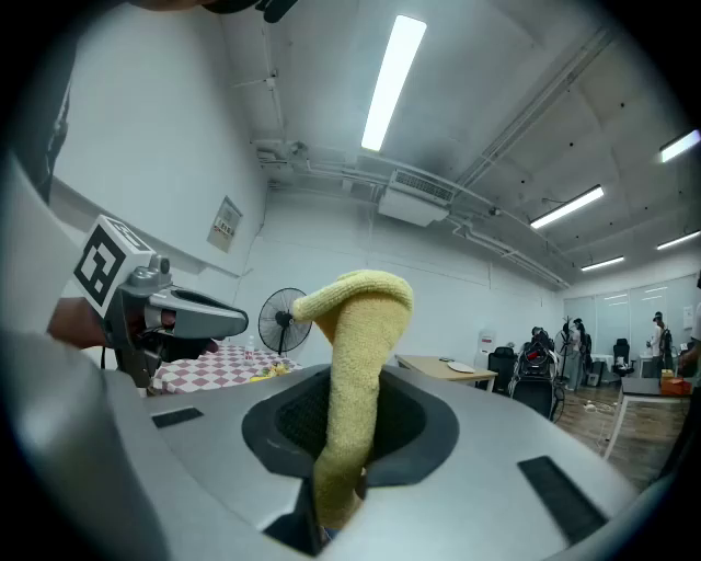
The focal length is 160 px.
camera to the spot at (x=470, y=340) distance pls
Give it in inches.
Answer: I'd estimate 100.9 inches.
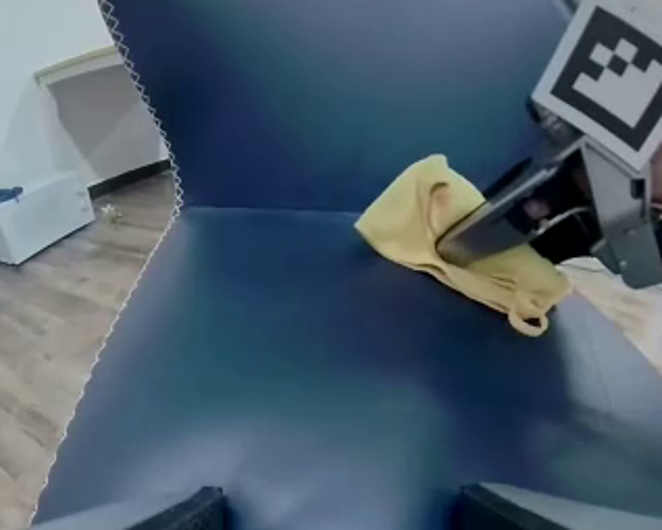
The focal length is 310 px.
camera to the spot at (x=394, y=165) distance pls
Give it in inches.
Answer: I'd estimate 12.2 inches.
